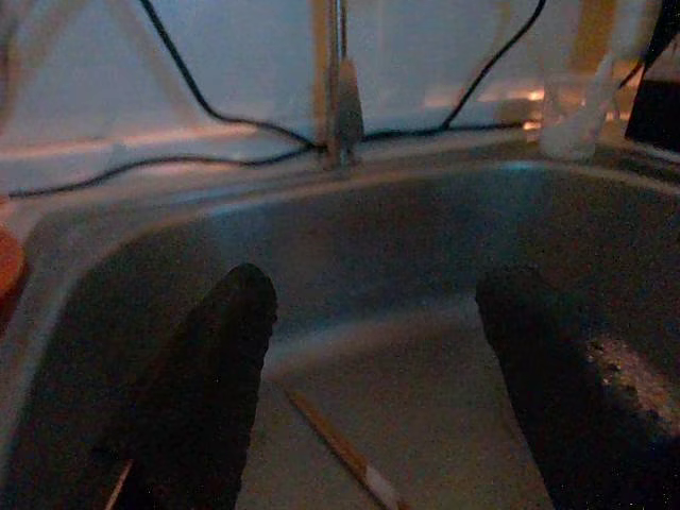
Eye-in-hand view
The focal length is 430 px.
Q: What distance separates the point at (310, 75) from the point at (41, 338) in inches? Digits only.
A: 12.2
Q: The point at (264, 78): less than 30 inches from camera?
A: yes
Q: Out of the point at (226, 344) and the point at (548, 91), which one is the farther away?
A: point at (548, 91)
Q: What is the distance between the camera and the point at (41, 338) in inches? Digits only.
A: 8.1
Q: Tell me the distance between the camera and the point at (310, 75). [inches] Digits only.
A: 16.0
Q: Which one's nearer, the point at (227, 122) or the point at (126, 256)?
A: point at (126, 256)
